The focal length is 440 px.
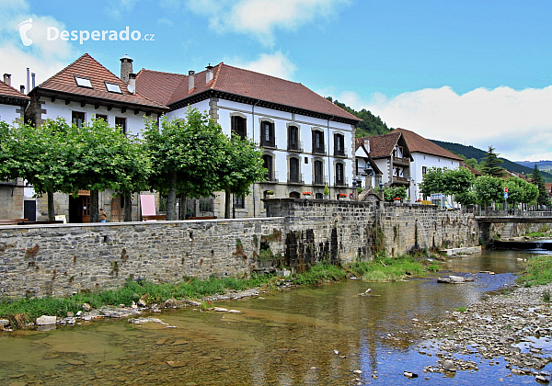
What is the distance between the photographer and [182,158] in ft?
62.2

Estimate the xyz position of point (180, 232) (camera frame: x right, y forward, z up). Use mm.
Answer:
(-3585, 16516, -1507)

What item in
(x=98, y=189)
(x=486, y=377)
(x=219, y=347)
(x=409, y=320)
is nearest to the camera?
(x=486, y=377)

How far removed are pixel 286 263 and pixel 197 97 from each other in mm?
15761

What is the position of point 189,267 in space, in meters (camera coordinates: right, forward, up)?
(-3.26, 16.62, -2.84)

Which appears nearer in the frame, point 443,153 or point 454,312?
point 454,312

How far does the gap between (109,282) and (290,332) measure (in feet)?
21.4

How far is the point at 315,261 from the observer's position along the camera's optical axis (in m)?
21.4

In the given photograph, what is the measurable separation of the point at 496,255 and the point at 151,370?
102 ft

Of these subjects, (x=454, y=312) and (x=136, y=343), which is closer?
(x=136, y=343)

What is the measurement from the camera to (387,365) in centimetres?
930

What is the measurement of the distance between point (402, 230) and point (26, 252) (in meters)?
22.4

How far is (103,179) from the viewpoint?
16.5m

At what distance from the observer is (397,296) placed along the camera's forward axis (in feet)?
56.2

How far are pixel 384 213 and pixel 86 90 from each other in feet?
61.8

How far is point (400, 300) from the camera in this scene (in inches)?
639

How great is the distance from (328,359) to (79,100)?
20460 millimetres

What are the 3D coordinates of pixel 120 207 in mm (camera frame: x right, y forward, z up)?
(-8944, 25156, -818)

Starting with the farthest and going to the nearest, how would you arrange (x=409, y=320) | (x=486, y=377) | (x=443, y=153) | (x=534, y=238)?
(x=443, y=153)
(x=534, y=238)
(x=409, y=320)
(x=486, y=377)

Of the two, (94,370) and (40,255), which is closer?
(94,370)

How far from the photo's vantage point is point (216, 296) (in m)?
16.1

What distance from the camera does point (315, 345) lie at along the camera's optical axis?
10727 mm

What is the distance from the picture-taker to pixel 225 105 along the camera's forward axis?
100 ft
